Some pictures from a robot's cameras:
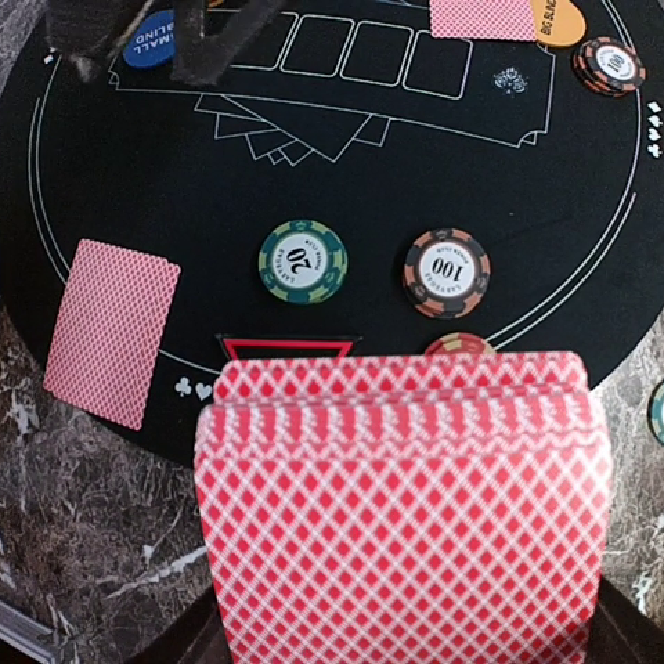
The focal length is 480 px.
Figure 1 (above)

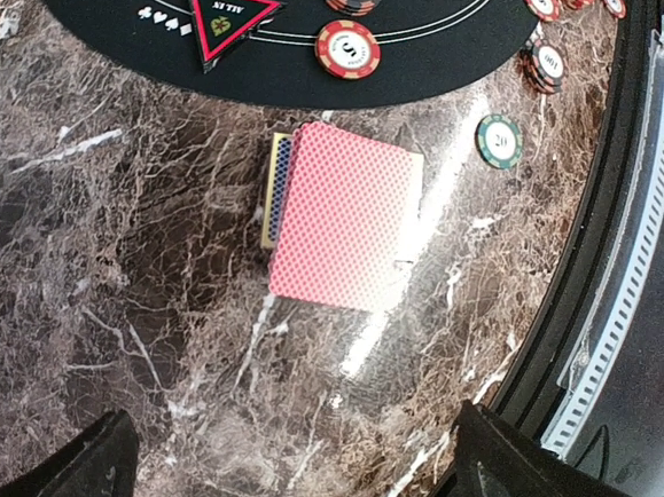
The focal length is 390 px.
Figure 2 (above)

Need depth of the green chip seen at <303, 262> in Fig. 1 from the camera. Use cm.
22 centimeters
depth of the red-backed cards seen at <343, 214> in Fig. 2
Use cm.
20 centimeters
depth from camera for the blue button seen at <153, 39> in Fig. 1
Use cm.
23 centimeters
